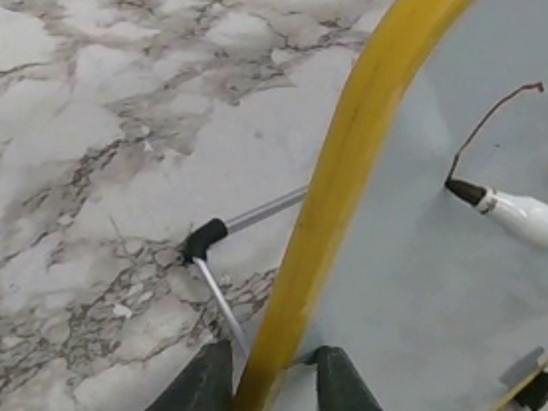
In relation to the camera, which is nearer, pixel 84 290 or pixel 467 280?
pixel 467 280

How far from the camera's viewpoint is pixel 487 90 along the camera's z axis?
12.0 cm

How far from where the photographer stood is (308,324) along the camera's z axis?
0.132 m

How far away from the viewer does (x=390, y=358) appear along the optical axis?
0.603 ft

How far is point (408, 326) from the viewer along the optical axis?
17.7 cm

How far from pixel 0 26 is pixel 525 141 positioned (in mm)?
295

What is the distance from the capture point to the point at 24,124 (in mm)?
358

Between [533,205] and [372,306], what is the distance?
0.036m

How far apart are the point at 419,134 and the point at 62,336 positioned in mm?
244

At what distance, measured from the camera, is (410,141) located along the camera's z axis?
114mm

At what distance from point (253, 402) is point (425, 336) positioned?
6.8 centimetres

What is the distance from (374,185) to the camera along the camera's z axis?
11.6 cm

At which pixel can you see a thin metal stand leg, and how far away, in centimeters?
(235,227), 38.9 centimeters

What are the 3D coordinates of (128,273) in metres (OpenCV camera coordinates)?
(-0.065, 0.031, 0.351)

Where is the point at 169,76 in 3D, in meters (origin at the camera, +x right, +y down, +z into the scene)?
(-0.053, -0.066, 0.410)

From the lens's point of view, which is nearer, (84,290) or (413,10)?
(413,10)

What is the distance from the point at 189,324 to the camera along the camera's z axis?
0.354 metres

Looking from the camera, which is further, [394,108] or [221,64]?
[221,64]
